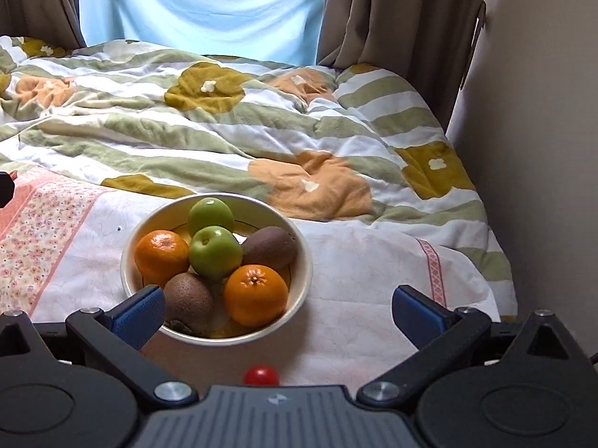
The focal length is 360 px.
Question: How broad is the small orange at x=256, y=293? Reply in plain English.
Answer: Side to side, the width of the small orange at x=256, y=293 is about 61 millimeters.

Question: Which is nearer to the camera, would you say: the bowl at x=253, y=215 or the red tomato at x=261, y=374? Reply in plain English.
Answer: Of the red tomato at x=261, y=374 and the bowl at x=253, y=215, the one nearer the lens is the red tomato.

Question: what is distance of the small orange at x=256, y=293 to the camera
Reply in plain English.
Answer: The estimated depth of the small orange at x=256, y=293 from the camera is 314 millimeters.

